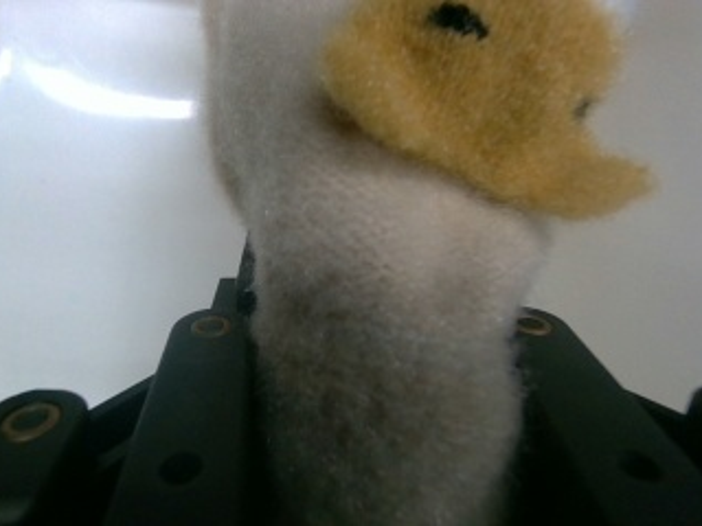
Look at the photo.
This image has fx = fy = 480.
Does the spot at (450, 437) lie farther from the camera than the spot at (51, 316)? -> No.
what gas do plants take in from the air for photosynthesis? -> carbon dioxide
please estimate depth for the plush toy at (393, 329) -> About 66 mm.
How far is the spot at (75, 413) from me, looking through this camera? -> About 59 mm.
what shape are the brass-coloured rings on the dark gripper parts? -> they're round, though they look like ovals from this angle.
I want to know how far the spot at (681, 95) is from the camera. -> About 255 mm.
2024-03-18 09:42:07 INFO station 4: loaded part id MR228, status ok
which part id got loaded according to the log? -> the log says part id MR228 was loaded.
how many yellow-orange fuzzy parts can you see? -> just one
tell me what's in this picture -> a fuzzy, pale plush-looking thing with a yellow-orange part is between the black jaws of a gripper, in front of a shiny white surface.
